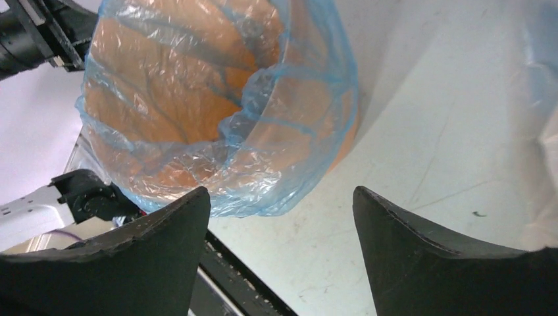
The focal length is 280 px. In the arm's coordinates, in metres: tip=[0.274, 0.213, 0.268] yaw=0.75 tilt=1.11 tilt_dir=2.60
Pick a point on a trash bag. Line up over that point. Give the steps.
Trash bag: pixel (216, 105)
Where the gripper would land: (376, 195)
Gap right in the image: about -0.190 m
Gap up in the image: about 0.125 m
Image right, in the arm's axes = (cos(yaw), sin(yaw)) = (cos(0.75), sin(0.75)) = (0.732, 0.682)
Image up, in the arm's axes = (-sin(yaw), cos(yaw)) = (-0.682, 0.732)
Move = gap right * image right + gap up * image up = -0.190 * (0.732, 0.682) + 0.125 * (-0.682, 0.732) = (-0.224, -0.038) m
Target = tip + move = (0.274, 0.213) + (-0.224, -0.038) = (0.050, 0.175) m
Distance to move = sqrt((-0.224)^2 + (-0.038)^2) = 0.227 m
Lined up already (within 0.02 m)? 0.227 >= 0.02, so no
